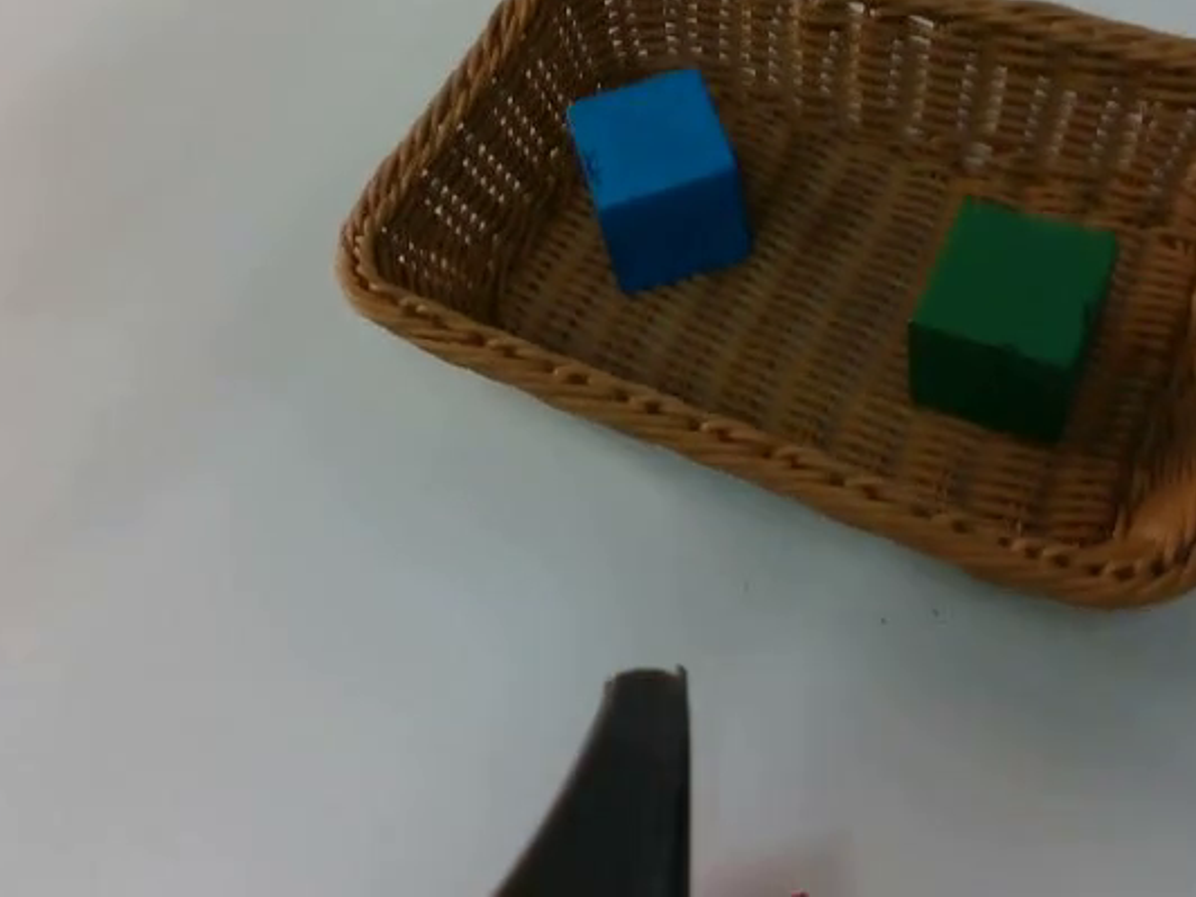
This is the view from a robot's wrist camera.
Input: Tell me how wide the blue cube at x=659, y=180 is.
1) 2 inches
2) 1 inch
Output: 1
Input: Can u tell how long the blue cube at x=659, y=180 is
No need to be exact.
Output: 3 inches.
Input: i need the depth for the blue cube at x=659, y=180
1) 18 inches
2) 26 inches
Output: 1
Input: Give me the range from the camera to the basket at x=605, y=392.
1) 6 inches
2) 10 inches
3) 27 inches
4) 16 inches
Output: 4
